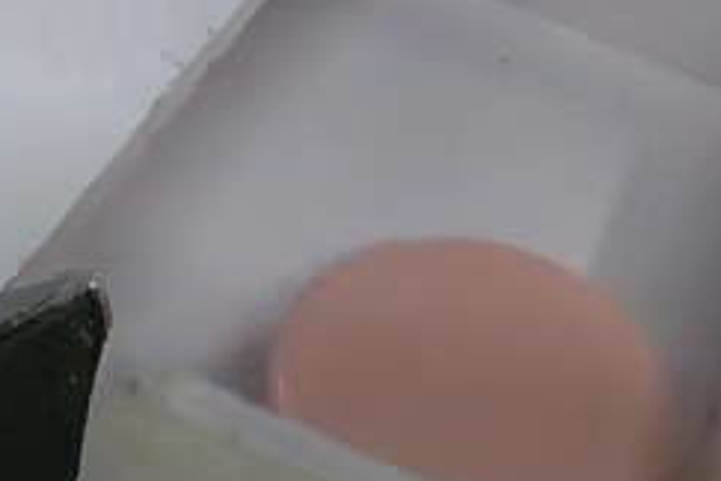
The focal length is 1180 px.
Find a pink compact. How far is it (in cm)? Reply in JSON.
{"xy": [473, 363], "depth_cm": 16.1}
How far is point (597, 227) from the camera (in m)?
0.207
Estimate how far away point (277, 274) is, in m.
0.191
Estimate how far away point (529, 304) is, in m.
0.170
